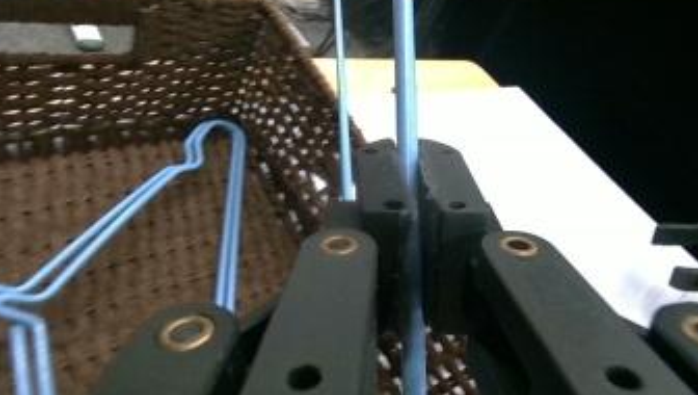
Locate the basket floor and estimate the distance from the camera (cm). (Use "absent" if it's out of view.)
171,235, 31.1 cm
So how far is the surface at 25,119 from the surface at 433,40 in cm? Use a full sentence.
The actual distance between the surface at 25,119 and the surface at 433,40 is close to 146.0 cm.
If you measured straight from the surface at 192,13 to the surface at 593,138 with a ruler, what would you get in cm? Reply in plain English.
Straight-line distance, the surface at 192,13 to the surface at 593,138: 106.5 cm.
